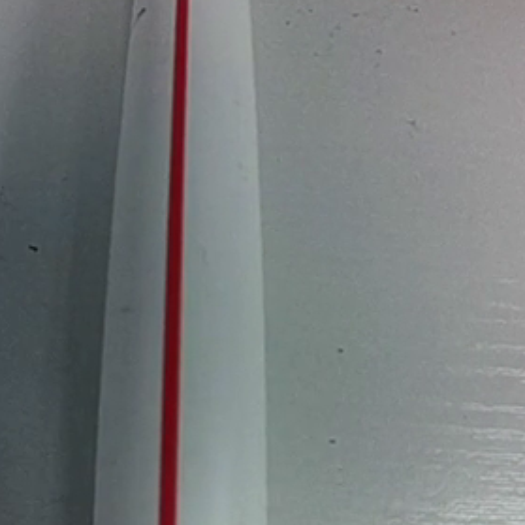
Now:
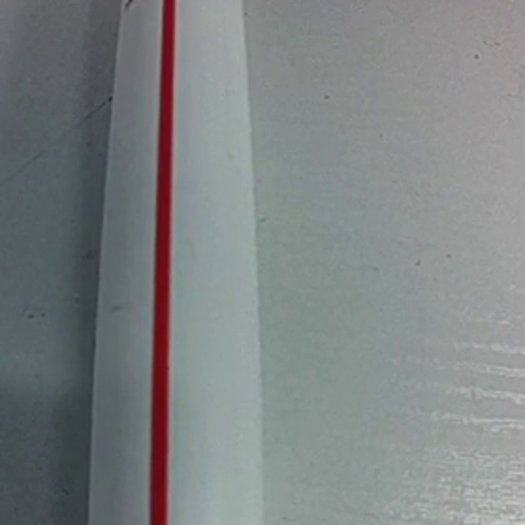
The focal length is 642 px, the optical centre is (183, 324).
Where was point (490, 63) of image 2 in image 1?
[300, 33]
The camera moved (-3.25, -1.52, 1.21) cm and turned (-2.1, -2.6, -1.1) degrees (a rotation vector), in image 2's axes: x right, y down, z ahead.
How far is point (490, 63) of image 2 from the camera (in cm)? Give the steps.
Match in image 1: (300, 33)
Lens distortion: too large to triangulate
Estimated depth ≈ 12.2 cm
